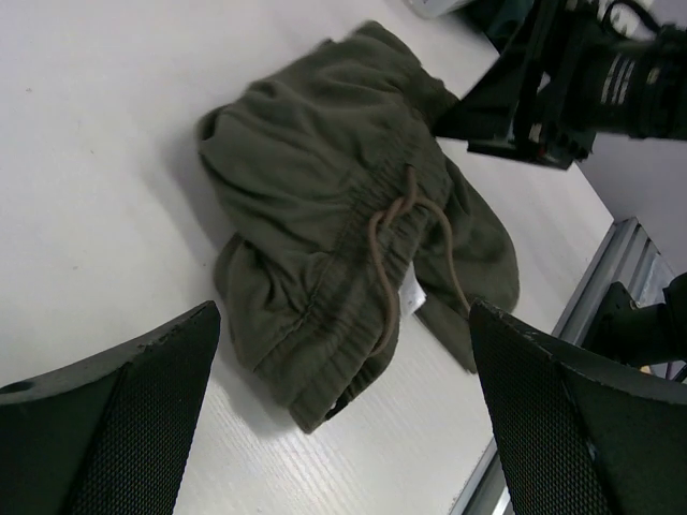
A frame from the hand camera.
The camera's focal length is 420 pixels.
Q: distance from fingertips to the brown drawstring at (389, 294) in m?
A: 0.095
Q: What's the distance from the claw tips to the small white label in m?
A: 0.163
